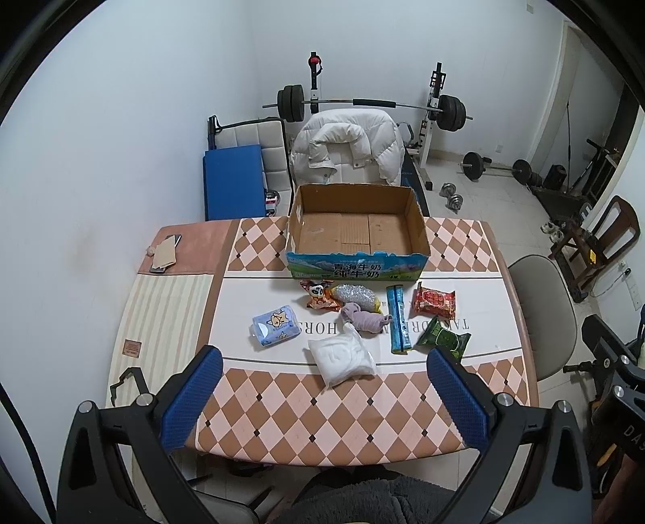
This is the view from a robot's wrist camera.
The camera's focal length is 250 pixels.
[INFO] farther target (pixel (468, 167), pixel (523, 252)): pixel (468, 167)
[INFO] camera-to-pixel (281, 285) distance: 2.0 feet
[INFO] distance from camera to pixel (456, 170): 6.8 feet
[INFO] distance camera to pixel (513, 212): 5.8 feet
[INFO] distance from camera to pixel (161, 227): 2.5 feet
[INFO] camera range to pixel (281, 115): 5.1 feet
